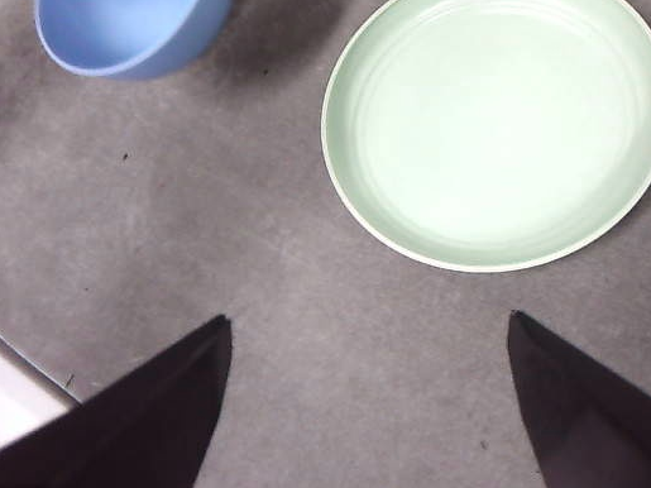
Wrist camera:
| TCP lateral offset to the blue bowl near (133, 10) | left: 164 mm |
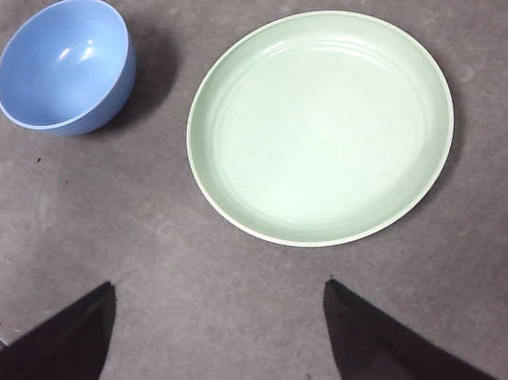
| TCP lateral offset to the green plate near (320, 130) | right: 82 mm |
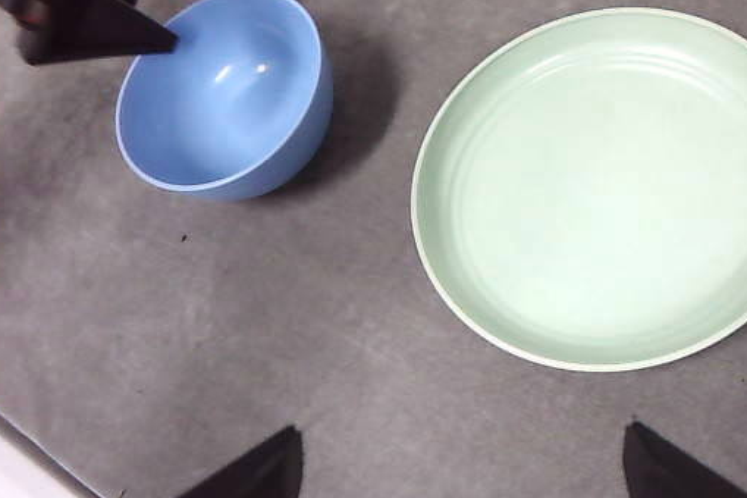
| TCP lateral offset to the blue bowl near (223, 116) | left: 154 mm |
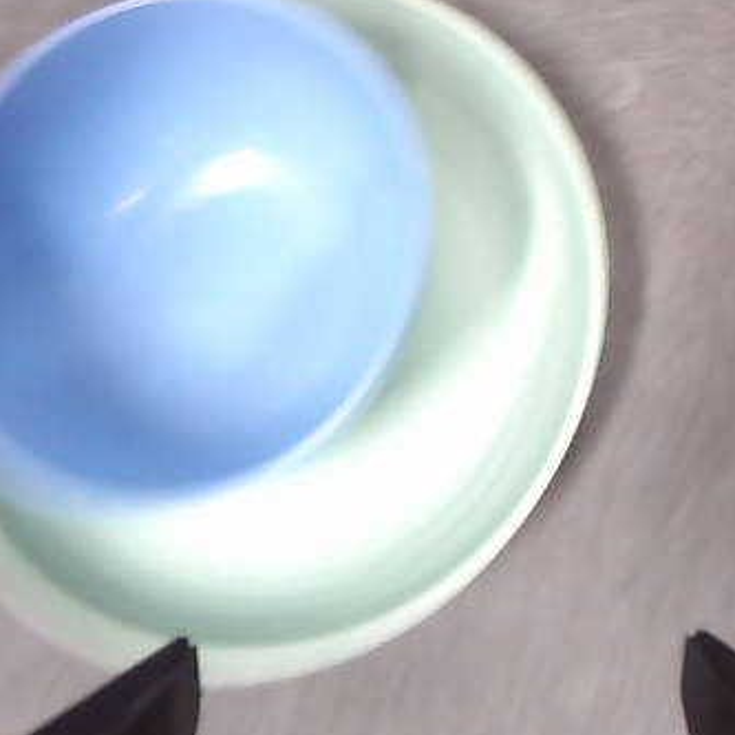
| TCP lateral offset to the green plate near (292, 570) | left: 43 mm |
